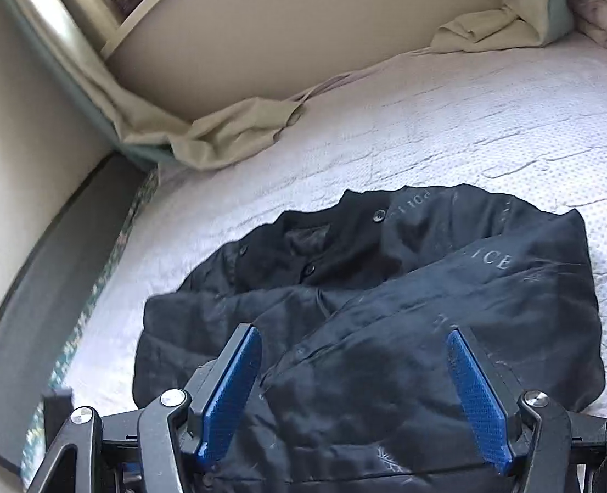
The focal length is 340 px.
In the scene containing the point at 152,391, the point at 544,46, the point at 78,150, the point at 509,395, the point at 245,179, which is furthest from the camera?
the point at 78,150

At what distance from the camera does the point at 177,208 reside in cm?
82.6

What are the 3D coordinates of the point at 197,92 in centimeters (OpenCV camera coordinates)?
(-32.5, -44.8, 89.5)

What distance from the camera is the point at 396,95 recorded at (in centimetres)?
57.7

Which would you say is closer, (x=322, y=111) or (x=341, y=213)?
(x=341, y=213)

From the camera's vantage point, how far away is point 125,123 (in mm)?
851

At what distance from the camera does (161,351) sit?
0.374 m

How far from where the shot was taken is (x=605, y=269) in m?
0.186

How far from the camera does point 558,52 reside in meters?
0.387

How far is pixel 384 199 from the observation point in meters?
0.364

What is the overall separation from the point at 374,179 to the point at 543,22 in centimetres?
46.0

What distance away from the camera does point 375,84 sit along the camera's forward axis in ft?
2.182

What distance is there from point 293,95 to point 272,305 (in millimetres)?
681

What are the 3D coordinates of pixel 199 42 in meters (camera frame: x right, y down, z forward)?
(-0.303, -0.550, 0.777)

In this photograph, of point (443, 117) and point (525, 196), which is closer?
point (525, 196)

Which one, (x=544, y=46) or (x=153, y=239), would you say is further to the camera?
(x=153, y=239)

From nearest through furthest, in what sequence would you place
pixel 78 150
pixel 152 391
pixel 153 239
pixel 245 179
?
1. pixel 152 391
2. pixel 245 179
3. pixel 153 239
4. pixel 78 150

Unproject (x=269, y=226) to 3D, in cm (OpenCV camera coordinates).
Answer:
(-4.5, -2.7, 45.3)

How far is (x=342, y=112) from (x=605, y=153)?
499 mm

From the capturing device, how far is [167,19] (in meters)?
0.728

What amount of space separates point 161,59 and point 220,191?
1.632 ft

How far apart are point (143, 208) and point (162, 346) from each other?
780 millimetres

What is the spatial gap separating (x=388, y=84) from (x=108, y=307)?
81.8 cm
